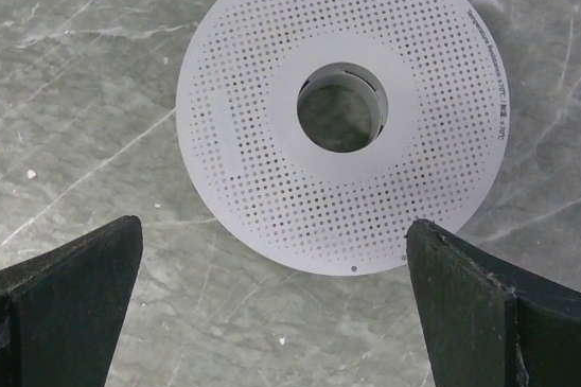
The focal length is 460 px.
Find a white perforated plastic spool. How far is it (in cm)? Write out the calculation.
Position in the image: (340, 3)
Edge pixels: (201, 194), (482, 23)
Span in the image = √((482 − 201)² + (194 − 23)²) = 329 px
Physical span ≈ 19.8 cm
Distance = focal length × physical span ÷ span in the image = 460 × 19.8 ÷ 329 = 27.7 cm
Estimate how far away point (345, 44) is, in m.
0.28
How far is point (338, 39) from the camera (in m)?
0.28
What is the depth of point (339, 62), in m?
0.28
